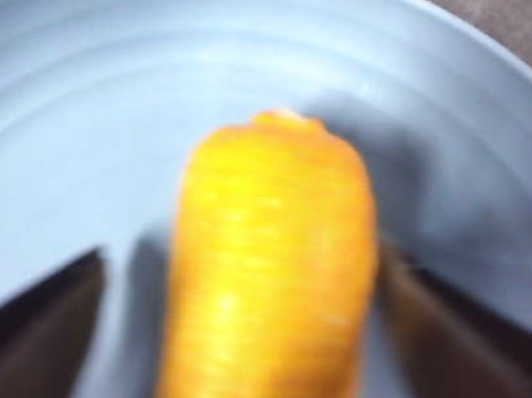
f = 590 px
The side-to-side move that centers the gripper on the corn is four millimetres to the right.
